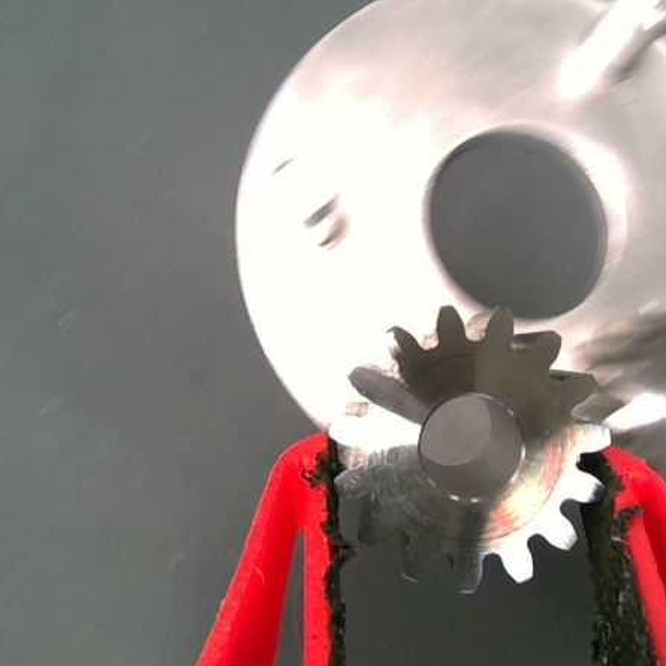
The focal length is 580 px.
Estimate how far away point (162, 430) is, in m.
0.135
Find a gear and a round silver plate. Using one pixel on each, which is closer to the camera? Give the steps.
Gear: pixel (439, 485), depth ≈ 8.4 cm
Round silver plate: pixel (455, 59), depth ≈ 14.7 cm
Compare the depths: 8.4 < 14.7
Closer to the camera: gear
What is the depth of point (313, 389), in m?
0.137
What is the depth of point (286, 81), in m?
0.143
